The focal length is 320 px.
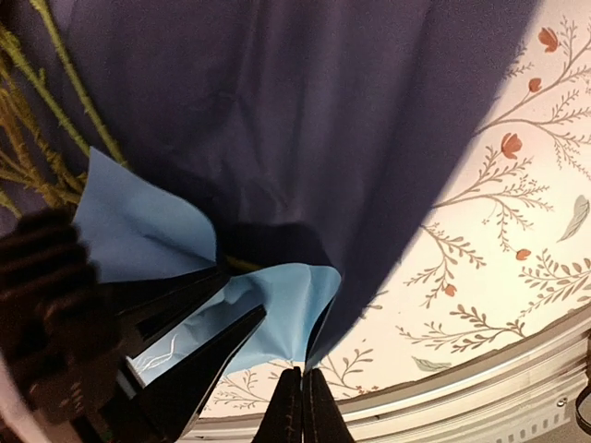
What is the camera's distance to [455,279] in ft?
0.478

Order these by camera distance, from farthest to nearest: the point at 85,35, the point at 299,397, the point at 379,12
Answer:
the point at 85,35 → the point at 379,12 → the point at 299,397

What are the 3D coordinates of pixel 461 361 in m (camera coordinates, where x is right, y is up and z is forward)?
(0.101, -0.087, 0.163)

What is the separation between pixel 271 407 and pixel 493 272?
0.429 ft

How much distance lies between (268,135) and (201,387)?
0.112 meters

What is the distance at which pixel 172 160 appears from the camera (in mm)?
153

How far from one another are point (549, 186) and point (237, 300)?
0.175 metres

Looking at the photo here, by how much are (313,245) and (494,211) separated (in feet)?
0.298

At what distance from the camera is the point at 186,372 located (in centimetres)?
11.0

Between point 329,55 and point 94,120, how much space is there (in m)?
0.134

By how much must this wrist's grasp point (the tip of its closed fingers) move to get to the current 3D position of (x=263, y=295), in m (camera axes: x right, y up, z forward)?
(-0.019, 0.013, 0.065)

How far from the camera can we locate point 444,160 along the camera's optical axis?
128 millimetres

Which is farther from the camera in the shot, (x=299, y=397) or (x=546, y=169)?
(x=546, y=169)

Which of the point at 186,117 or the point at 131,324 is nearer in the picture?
the point at 131,324

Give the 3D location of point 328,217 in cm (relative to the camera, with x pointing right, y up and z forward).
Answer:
(1.5, 0.1, 14.7)

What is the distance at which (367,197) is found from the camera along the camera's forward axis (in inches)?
5.54

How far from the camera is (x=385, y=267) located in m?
0.151

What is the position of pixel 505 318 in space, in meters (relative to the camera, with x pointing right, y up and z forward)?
(0.120, -0.057, 0.147)

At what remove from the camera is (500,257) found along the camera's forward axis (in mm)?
137

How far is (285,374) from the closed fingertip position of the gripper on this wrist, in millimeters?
11

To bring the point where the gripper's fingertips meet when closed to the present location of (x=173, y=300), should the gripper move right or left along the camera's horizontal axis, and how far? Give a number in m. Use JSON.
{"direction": "left", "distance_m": 0.058}

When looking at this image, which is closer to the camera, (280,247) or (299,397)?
(299,397)

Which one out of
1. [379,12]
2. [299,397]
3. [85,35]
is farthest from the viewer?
[85,35]

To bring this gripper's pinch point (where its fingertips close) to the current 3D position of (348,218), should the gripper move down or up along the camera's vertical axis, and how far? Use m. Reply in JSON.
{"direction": "up", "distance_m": 0.053}

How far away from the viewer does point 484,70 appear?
4.33 inches

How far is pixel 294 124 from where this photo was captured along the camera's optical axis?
13.6 centimetres

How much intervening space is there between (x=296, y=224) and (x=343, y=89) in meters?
0.066
